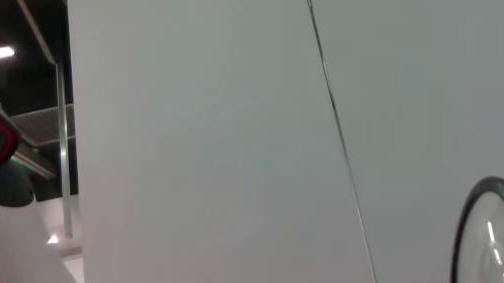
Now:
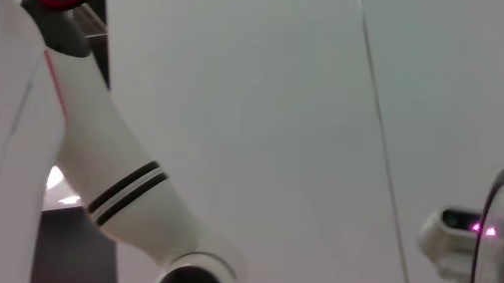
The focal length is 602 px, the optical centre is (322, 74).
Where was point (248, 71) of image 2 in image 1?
[220, 180]
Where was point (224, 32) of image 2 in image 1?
[193, 142]
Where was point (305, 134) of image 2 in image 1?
[285, 242]
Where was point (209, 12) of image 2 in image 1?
[177, 123]
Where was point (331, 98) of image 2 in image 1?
[309, 201]
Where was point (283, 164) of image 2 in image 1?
[264, 279]
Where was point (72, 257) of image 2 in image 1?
out of view
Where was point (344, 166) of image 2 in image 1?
[329, 275]
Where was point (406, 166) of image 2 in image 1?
[394, 268]
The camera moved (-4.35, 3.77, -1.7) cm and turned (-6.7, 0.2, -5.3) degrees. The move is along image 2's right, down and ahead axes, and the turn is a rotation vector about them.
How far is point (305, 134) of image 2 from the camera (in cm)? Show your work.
Same point in image 1: (285, 242)
Lens distortion: small
With the camera's turn undone = (285, 242) rotated by (6.7, -0.2, 5.3) degrees = (272, 164)
Disparity in x = 272 − 305 = -33 px
Pixels from centre = 272 − 322 = -50 px
Depth = (focal length × move right − pixels from centre × move ahead) / disparity = (602 × (-4.35) − (-50) × (-1.7)) / (-33) = (-2618.7 − 85) / (-33) = -2703.7 / (-33) = 81.9 cm
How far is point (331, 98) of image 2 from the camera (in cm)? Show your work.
Same point in image 1: (309, 201)
Lens distortion: small
With the camera's turn undone = (309, 201) rotated by (6.7, -0.2, 5.3) degrees = (299, 127)
Disparity in x = 299 − 331 = -32 px
Pixels from centre = 299 − 322 = -23 px
Depth = (focal length × move right − pixels from centre × move ahead) / disparity = (602 × (-4.35) − (-23) × (-1.7)) / (-32) = (-2618.7 − 39.1) / (-32) = -2657.8 / (-32) = 83.1 cm
